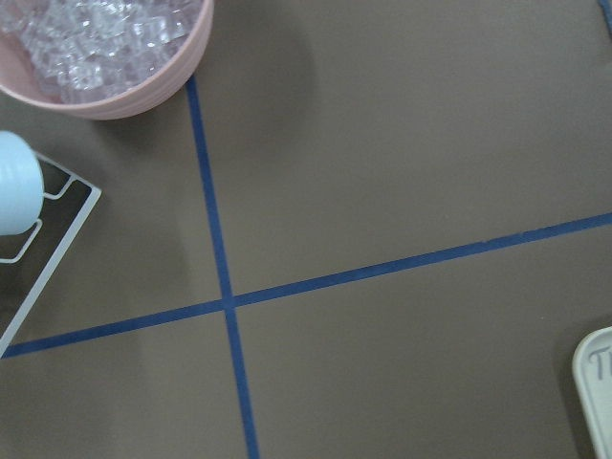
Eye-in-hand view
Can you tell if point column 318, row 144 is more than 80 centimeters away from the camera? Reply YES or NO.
NO
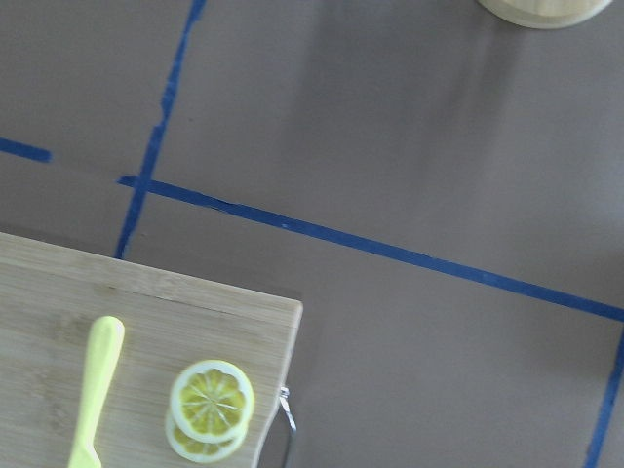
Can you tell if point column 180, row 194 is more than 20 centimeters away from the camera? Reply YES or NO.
YES
